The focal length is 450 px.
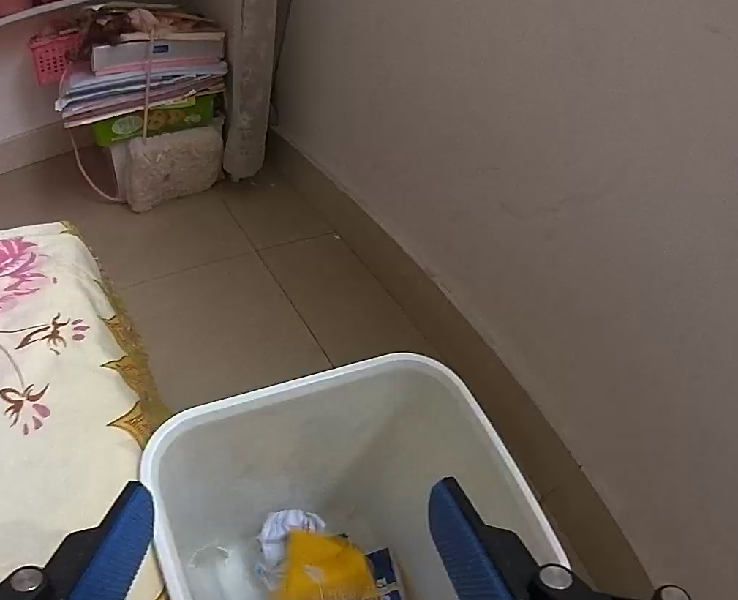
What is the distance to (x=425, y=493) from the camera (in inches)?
13.93

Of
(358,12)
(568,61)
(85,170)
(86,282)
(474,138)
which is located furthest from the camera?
(85,170)

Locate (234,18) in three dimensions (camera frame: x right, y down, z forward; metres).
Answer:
(-0.218, -0.535, 0.694)

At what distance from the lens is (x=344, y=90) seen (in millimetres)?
732

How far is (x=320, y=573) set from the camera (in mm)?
357

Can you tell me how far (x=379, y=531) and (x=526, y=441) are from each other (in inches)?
10.03

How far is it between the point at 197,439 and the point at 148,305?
1.531ft

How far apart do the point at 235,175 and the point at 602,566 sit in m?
0.934

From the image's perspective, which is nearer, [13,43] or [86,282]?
[86,282]

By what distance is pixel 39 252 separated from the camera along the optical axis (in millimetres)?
338

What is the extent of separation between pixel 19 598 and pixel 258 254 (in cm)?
76.1

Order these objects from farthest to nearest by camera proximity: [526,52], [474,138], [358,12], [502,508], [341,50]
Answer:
[341,50]
[358,12]
[474,138]
[526,52]
[502,508]

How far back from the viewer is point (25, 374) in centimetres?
24.7

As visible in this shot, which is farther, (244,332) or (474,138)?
(244,332)

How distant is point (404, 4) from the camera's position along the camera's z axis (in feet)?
1.810

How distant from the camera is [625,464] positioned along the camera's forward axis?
44.0 cm

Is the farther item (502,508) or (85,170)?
(85,170)

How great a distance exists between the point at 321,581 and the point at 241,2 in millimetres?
869

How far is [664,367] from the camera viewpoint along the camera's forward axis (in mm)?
390

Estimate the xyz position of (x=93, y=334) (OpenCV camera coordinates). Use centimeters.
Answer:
(-20.9, 2.0, 29.8)

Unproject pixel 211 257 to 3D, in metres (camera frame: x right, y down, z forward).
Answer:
(-0.273, -0.079, 0.754)

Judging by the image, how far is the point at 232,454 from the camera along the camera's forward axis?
0.965ft

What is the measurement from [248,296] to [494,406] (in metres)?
0.413
